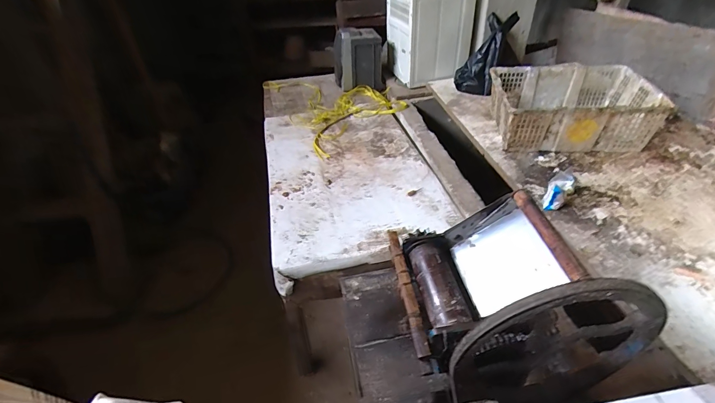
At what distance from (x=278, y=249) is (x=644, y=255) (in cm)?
88.8

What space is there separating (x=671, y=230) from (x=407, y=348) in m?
0.734

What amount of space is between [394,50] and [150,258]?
1.612 meters

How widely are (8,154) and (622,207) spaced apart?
2279 millimetres

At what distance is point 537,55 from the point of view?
72.52 inches

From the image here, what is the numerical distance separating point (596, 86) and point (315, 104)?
1122 millimetres

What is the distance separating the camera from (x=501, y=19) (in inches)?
60.22

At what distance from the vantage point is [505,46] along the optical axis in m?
1.410

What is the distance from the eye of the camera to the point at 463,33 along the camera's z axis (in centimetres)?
153.1

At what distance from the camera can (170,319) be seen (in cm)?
160.6

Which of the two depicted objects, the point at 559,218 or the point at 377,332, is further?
the point at 559,218

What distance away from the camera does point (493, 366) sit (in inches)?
18.02

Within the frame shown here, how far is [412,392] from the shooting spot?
623 millimetres

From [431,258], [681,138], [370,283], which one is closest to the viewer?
[431,258]

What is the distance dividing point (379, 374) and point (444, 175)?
69.2 centimetres

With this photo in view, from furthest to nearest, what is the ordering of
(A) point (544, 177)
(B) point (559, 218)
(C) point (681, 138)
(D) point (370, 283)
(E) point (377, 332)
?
(C) point (681, 138), (A) point (544, 177), (B) point (559, 218), (D) point (370, 283), (E) point (377, 332)

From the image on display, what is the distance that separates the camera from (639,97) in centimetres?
114.9

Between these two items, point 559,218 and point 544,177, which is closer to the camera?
point 559,218

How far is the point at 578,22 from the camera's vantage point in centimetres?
163.7

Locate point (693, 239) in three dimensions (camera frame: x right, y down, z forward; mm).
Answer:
(808, 90, 837)

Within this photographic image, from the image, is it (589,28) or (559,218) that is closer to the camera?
(559,218)

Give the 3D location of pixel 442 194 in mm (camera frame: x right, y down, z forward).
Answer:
(264, -21, 1081)

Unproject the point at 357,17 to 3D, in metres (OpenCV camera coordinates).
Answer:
(0.002, -1.356, 2.569)
